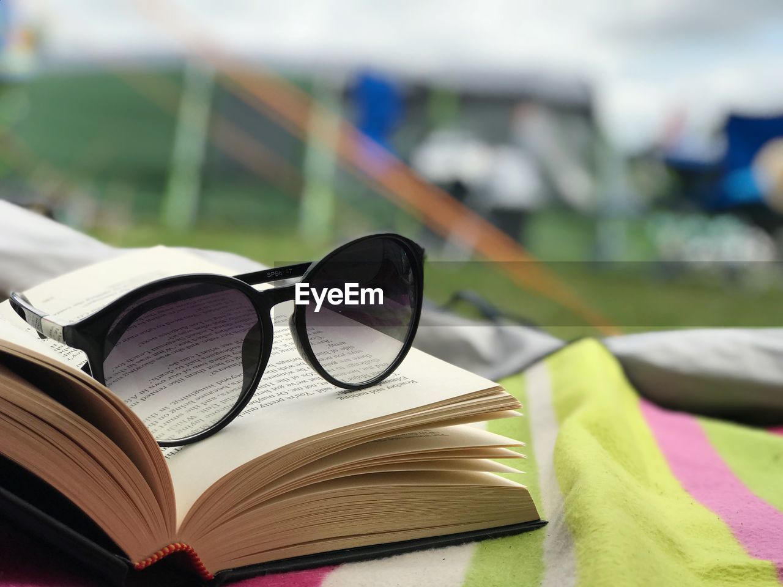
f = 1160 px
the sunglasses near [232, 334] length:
5 inches
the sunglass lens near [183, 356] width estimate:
2 inches
